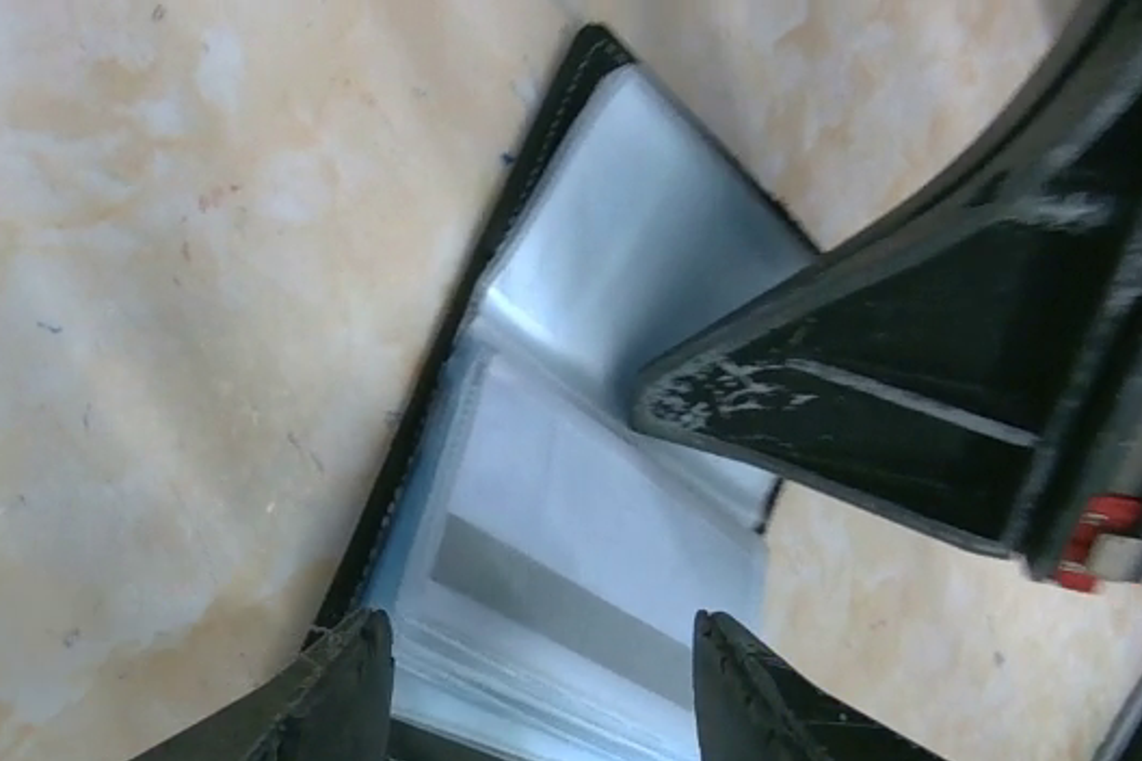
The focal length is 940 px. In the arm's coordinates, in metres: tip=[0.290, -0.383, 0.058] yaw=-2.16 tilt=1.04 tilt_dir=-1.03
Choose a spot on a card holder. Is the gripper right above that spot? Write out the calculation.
Card holder: at (518, 515)
Where the gripper would land: (477, 626)
Gap right in the picture ≈ 0.011 m
Gap up in the picture ≈ 0.019 m
Picture right, in the arm's axes = (cos(yaw), sin(yaw)) = (cos(-2.16), sin(-2.16)) = (-0.556, -0.831)
Picture up, in the arm's axes = (-sin(yaw), cos(yaw)) = (0.831, -0.556)
Move = gap right * picture right + gap up * picture up = 0.011 * (-0.556, -0.831) + 0.019 * (0.831, -0.556) = (0.010, -0.020) m
Goal = tip + move = (0.290, -0.383) + (0.010, -0.020) = (0.300, -0.403) m
Length of the move = sqrt(0.010^2 + (-0.020)^2) = 0.022 m
Lined up (within 0.02 m)? 0.022 >= 0.02, so no
